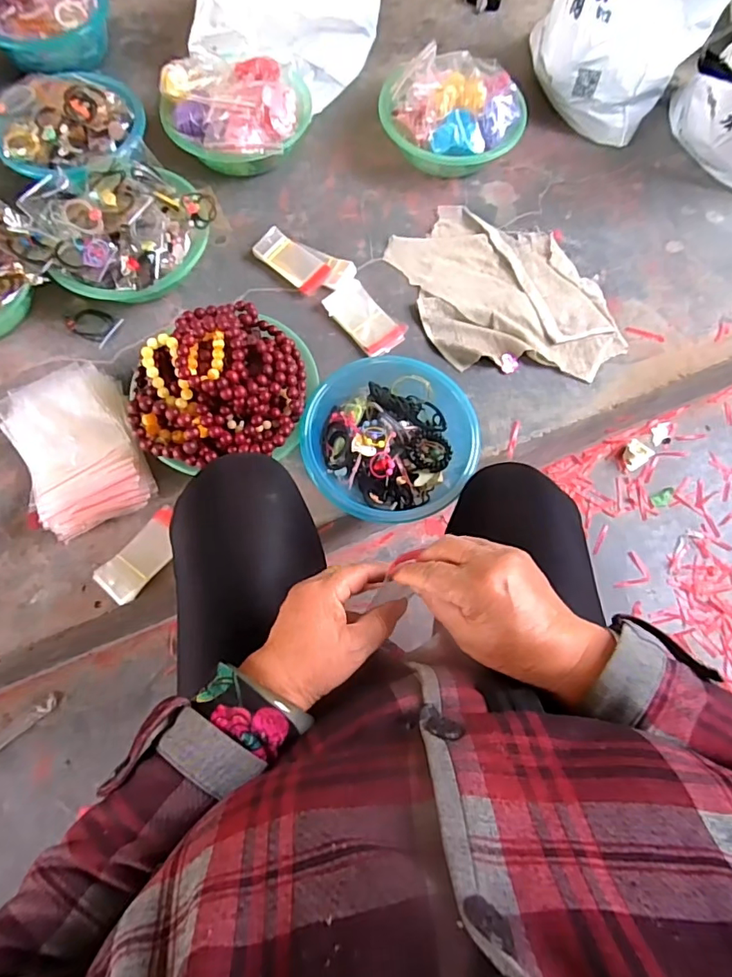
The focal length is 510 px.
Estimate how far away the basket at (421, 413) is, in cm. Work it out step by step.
Edges: (299, 439), (480, 439)
Real size: about 24.2 cm
Size in pixels = 480 - 299 = 181 px
Depth = focal length * real size / size in pixels = 510 * 24.2 / 181 = 68.2 cm
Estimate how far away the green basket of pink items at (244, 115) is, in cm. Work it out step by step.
Edges: (159, 113), (312, 113)
Real size: about 24.9 cm
Size in pixels = 312 - 159 = 153 px
Depth = focal length * real size / size in pixels = 510 * 24.9 / 153 = 83.0 cm
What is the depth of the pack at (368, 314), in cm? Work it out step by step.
Edges: (334, 289), (393, 349)
Real size: about 12.8 cm
Size in pixels = sqrt((393 - 334)^2 + (349 - 289)^2) = 84 px
Depth = focal length * real size / size in pixels = 510 * 12.8 / 84 = 77.7 cm
